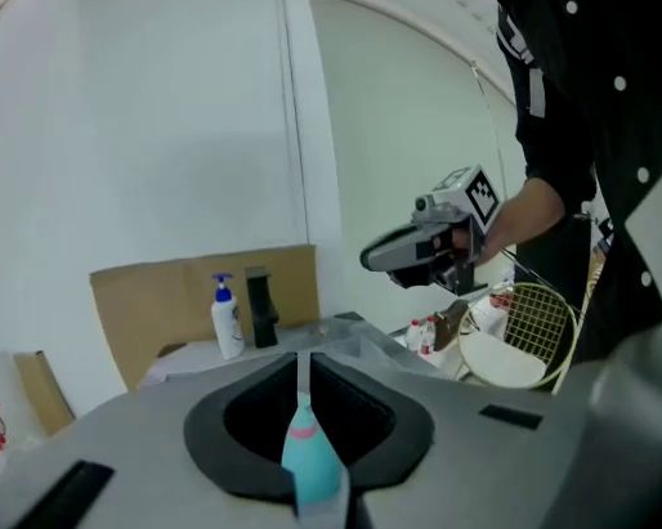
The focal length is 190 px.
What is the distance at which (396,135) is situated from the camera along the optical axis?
81.0cm

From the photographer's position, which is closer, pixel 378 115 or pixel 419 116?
pixel 378 115

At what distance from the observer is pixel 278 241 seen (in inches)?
18.75

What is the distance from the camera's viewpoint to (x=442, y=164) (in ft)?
3.162

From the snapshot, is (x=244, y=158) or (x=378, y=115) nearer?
(x=244, y=158)

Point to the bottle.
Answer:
(307, 449)

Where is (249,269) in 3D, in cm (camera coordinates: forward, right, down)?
(35.8, -16.0, 1.1)

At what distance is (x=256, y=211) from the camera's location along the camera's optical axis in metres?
0.444

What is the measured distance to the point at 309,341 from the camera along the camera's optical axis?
1.366 feet

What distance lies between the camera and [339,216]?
20.22 inches

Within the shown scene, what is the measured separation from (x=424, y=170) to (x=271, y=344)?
1.035m

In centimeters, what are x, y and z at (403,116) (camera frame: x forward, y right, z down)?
(81.7, 38.8, -73.4)

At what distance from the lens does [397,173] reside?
2.750 ft

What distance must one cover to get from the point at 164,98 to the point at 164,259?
1.407ft

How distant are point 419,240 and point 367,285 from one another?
65.8cm

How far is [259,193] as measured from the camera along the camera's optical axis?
0.441 metres

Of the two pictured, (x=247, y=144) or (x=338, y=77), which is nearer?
(x=247, y=144)

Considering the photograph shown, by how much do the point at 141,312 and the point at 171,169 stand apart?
363mm
